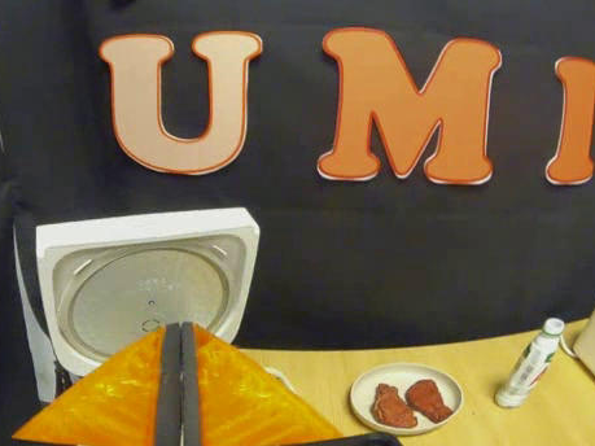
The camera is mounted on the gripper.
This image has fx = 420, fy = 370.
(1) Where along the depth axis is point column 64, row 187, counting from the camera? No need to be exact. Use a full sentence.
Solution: In camera coordinates, point column 64, row 187 has a depth of 0.77 meters.
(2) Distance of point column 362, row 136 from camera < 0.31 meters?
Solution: no
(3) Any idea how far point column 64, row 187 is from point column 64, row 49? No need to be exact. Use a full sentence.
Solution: The actual distance between point column 64, row 187 and point column 64, row 49 is close to 0.34 meters.
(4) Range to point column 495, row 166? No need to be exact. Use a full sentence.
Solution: Point column 495, row 166 appears at a camera distance of 0.76 meters.
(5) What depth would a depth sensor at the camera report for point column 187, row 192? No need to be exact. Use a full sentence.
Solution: Point column 187, row 192 lies at roughly 0.77 meters from the camera.
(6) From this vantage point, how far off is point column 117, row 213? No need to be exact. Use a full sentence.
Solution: Seen from the camera, point column 117, row 213 lies at a depth of 0.80 meters.
